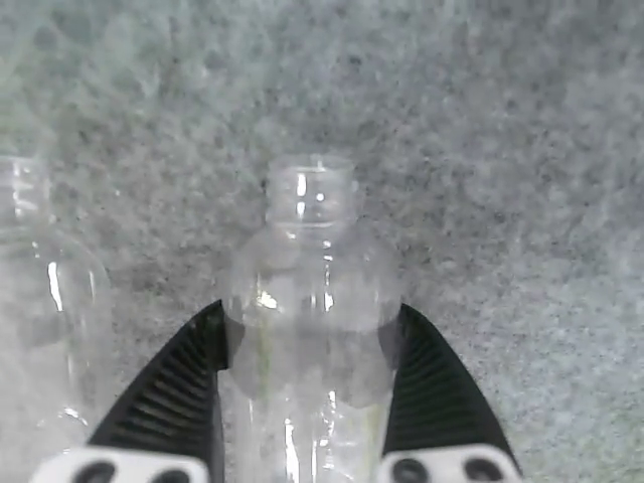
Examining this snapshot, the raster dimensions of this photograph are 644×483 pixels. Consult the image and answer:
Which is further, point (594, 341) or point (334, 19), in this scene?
point (594, 341)

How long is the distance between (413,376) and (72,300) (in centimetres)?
9.9

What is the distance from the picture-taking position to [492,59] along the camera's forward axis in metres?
0.109

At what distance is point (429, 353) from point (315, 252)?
0.126 feet

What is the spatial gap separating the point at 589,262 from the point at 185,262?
0.377 ft

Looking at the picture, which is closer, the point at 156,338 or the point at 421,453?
the point at 421,453

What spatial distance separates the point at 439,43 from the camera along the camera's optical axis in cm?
10.8

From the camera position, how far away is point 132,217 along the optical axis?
12.3 cm

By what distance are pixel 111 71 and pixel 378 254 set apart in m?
0.080

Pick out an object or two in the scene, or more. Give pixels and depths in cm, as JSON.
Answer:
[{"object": "bottle", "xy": [313, 222], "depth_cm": 11.7}]

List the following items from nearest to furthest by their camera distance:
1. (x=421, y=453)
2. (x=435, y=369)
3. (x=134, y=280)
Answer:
(x=421, y=453), (x=435, y=369), (x=134, y=280)

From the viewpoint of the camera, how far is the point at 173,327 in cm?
13.6

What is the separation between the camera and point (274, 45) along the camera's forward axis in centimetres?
10.7

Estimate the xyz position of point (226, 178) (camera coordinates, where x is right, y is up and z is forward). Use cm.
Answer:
(-2.7, 1.7, 11.9)

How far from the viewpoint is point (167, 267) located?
5.05 inches

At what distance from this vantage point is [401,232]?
0.413ft

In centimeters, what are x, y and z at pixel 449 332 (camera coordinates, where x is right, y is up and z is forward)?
(3.6, -2.8, 13.9)

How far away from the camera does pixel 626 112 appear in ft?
0.376
